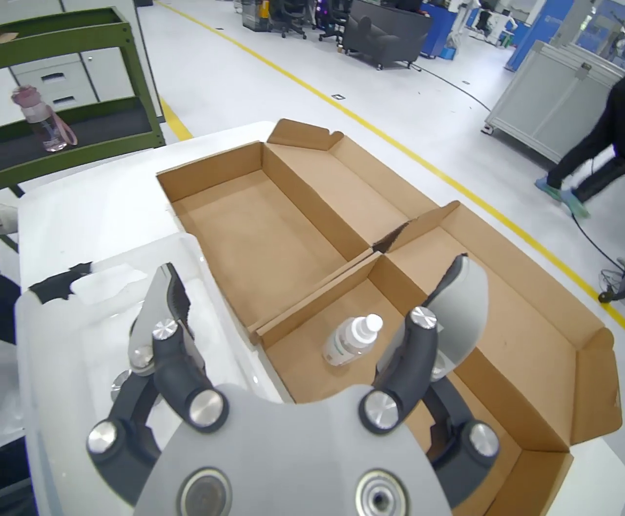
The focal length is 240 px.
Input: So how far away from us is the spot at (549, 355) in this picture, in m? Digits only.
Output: 0.303
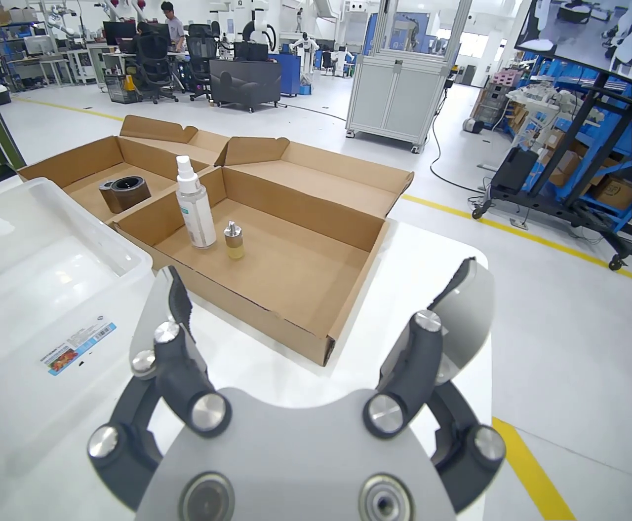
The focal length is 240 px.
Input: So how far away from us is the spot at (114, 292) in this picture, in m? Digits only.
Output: 0.209
